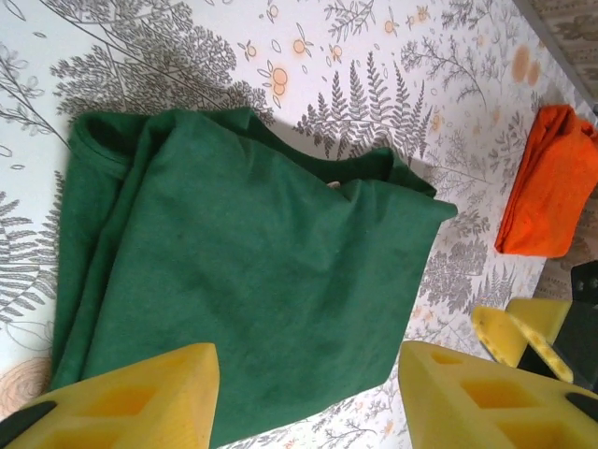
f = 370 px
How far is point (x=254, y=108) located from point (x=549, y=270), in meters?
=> It comes to 0.716 m.
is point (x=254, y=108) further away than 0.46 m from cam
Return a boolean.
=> False
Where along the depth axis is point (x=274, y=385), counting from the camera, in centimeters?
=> Around 26.0 cm.
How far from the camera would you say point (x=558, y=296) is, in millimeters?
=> Around 687 mm.
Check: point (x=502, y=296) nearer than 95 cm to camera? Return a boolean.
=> True
